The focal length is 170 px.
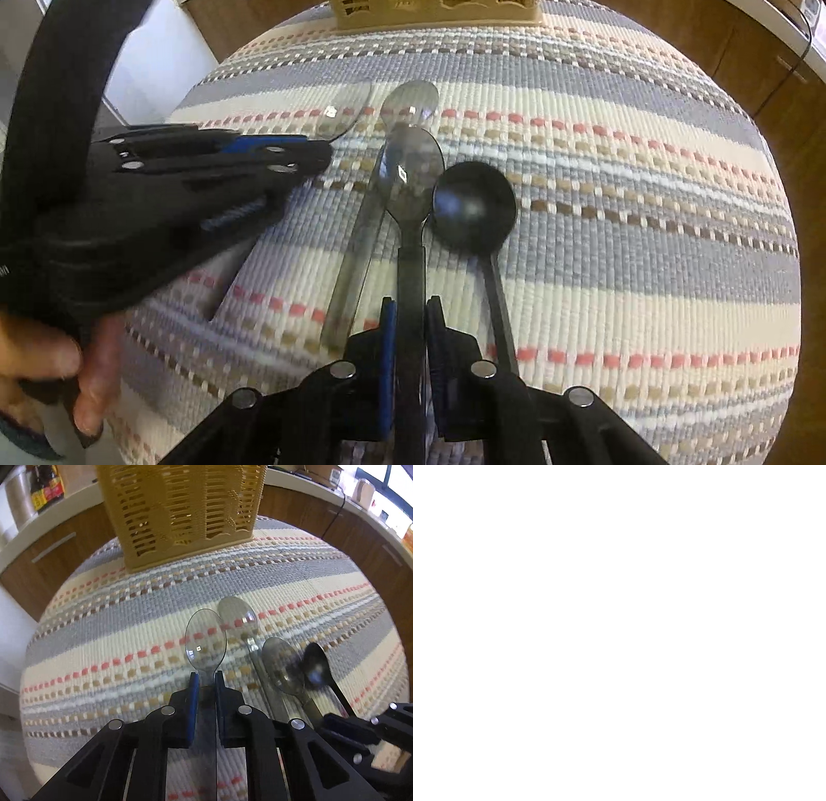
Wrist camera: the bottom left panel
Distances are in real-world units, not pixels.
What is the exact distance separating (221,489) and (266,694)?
0.201 meters

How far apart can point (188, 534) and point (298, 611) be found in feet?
0.484

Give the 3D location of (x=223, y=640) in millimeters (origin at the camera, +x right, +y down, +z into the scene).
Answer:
(14, 6, 145)

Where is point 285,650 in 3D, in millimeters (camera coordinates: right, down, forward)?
(70, 15, 139)

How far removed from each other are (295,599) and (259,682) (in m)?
0.106

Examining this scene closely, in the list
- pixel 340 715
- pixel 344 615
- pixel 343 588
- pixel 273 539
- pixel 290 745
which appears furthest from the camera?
pixel 273 539

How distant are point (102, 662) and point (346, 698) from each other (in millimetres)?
241

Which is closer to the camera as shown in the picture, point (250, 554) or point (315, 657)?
point (315, 657)

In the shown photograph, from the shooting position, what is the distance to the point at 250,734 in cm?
6.4

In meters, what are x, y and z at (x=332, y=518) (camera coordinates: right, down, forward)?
(0.528, -0.486, 0.447)

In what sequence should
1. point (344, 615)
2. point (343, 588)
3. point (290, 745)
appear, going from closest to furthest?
point (290, 745), point (344, 615), point (343, 588)

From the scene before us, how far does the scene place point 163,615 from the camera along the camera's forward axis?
0.513 feet

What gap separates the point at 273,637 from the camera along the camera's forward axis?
0.148m

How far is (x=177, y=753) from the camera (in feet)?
0.337

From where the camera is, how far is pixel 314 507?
395 mm

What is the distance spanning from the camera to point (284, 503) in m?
0.376

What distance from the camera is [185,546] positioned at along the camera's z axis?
18.2 centimetres

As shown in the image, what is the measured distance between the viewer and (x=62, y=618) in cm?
15.6

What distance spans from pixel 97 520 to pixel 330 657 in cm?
45.9

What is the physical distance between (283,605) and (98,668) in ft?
0.632

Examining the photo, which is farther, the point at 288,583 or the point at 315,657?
the point at 288,583

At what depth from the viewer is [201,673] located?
0.132 meters

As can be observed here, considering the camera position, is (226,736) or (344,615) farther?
(344,615)
